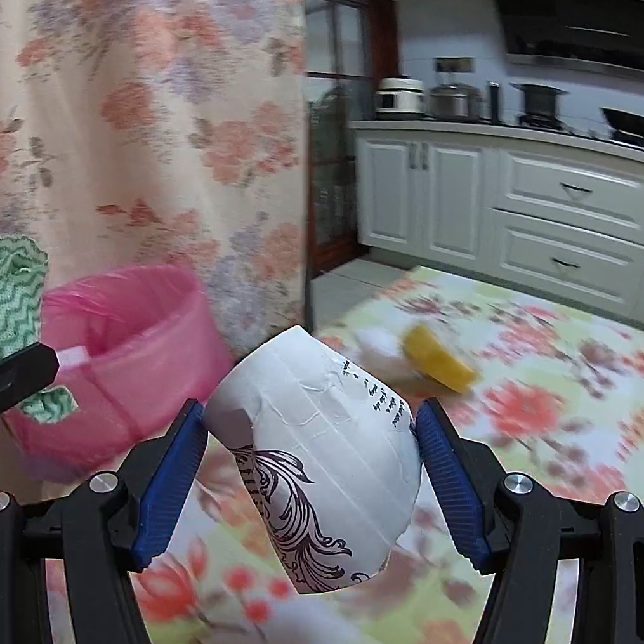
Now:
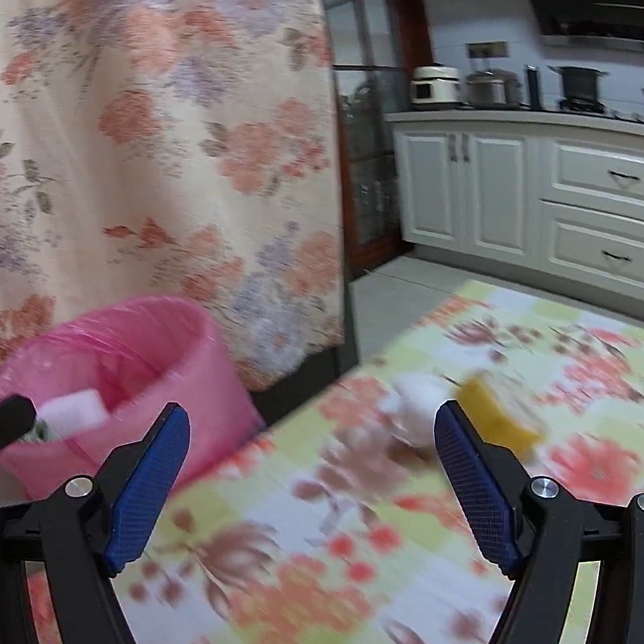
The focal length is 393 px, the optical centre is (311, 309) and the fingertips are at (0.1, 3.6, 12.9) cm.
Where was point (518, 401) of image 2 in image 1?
[456, 346]
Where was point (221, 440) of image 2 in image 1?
[199, 390]
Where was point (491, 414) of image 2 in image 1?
[431, 350]
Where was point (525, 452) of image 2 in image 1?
[463, 390]
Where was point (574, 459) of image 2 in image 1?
[506, 398]
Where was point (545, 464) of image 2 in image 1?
[481, 399]
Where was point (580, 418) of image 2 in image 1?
[511, 369]
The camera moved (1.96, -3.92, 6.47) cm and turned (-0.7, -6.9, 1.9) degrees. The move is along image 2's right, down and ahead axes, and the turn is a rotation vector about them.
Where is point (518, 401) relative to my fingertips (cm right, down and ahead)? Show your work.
In image 1: (456, 346)
Lens distortion: too large to triangulate
Depth by eye ≈ 21.7 cm
Right of the camera ≈ 13.0 cm
Down from the camera ≈ 5.7 cm
From the fingertips = (right, down, depth) - fingertips = (13.0, 5.7, 21.7) - (0.1, 3.6, 12.9) = (12.9, 2.1, 8.8) cm
Between the fingers? no
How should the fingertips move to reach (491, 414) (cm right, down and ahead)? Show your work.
In image 1: (431, 350)
Lens distortion: too large to triangulate
Depth by eye ≈ 21.1 cm
Right of the camera ≈ 10.7 cm
Down from the camera ≈ 6.3 cm
From the fingertips = (right, down, depth) - fingertips = (10.7, 6.3, 21.1) - (0.1, 3.6, 12.9) = (10.6, 2.7, 8.2) cm
Between the fingers? no
